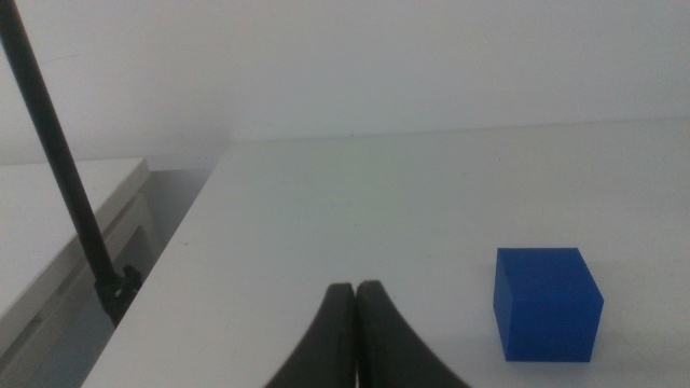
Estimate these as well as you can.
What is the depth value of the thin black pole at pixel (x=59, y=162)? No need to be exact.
40 centimetres.
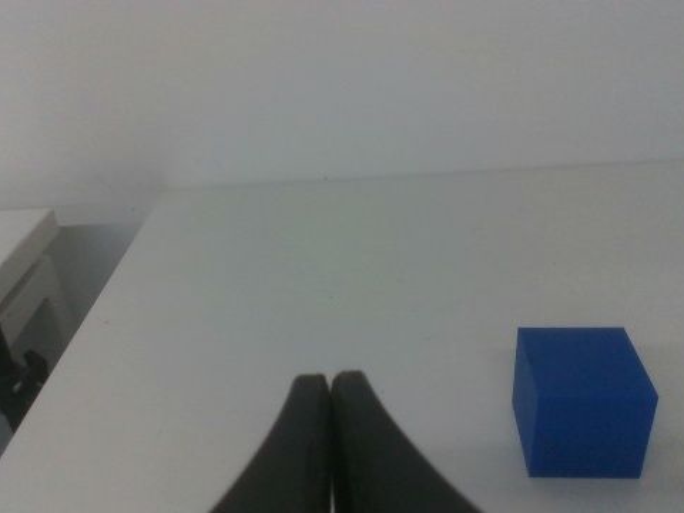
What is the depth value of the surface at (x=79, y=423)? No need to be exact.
36 centimetres.
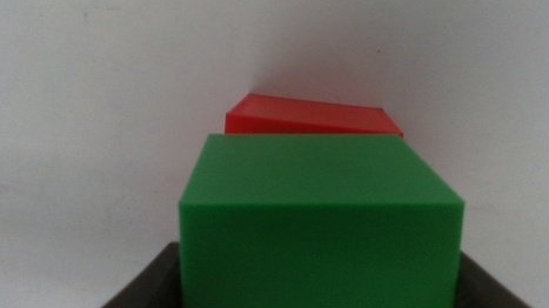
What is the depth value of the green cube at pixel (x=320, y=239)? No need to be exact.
10 centimetres.
